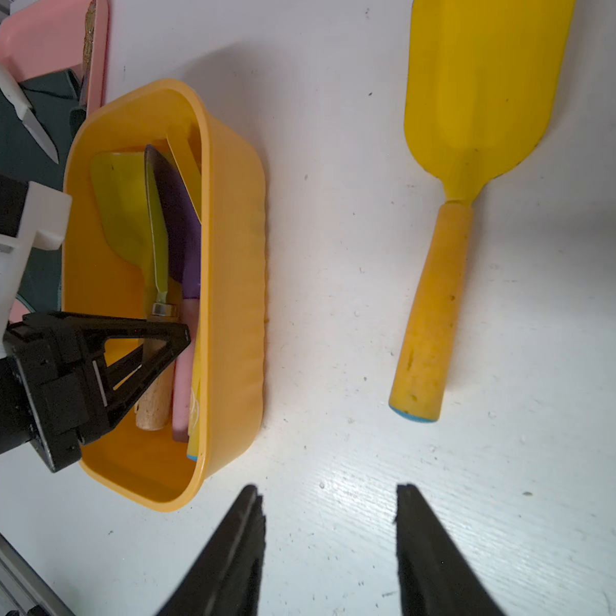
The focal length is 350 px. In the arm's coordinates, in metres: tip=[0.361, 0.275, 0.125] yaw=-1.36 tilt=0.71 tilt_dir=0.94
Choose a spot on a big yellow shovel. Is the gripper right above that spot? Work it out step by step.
Big yellow shovel: at (486, 47)
Going straight down, the gripper lands at: (410, 427)
Gap right in the picture ≈ 0.035 m
Gap up in the picture ≈ 0.169 m
Picture right, in the arm's axes = (cos(yaw), sin(yaw)) = (cos(-1.36), sin(-1.36)) = (0.209, -0.978)
Picture up, in the arm's axes = (-sin(yaw), cos(yaw)) = (0.978, 0.209)
Move = gap right * picture right + gap up * picture up = 0.035 * (0.209, -0.978) + 0.169 * (0.978, 0.209) = (0.173, 0.001) m
Target = tip + move = (0.361, 0.275) + (0.173, 0.001) = (0.534, 0.276) m
Distance to move = sqrt(0.173^2 + 0.001^2) = 0.173 m
Lined up (within 0.02 m)? 0.173 >= 0.02, so no
